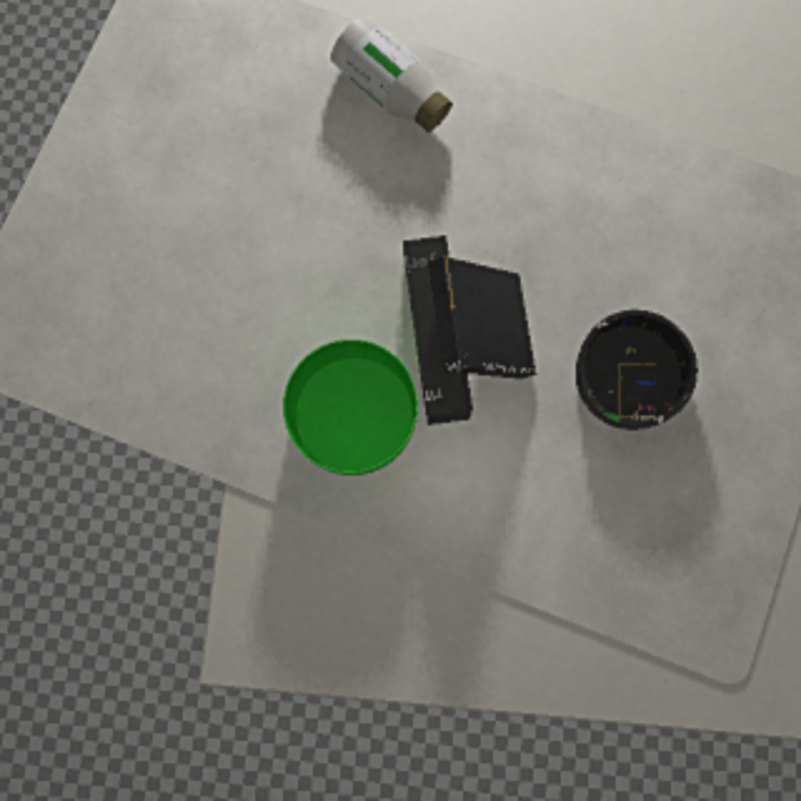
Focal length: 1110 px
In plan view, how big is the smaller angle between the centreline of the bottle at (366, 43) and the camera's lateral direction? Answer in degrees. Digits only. 44
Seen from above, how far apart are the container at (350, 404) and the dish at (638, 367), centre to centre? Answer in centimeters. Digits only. 20.9
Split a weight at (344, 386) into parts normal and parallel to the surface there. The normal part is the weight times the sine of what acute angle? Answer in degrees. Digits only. 90
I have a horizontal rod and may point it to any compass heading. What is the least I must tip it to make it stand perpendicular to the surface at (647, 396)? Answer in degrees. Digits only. 90
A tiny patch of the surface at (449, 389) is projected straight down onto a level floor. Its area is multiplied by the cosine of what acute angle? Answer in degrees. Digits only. 0
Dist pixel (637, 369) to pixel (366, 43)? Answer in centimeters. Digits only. 32.2
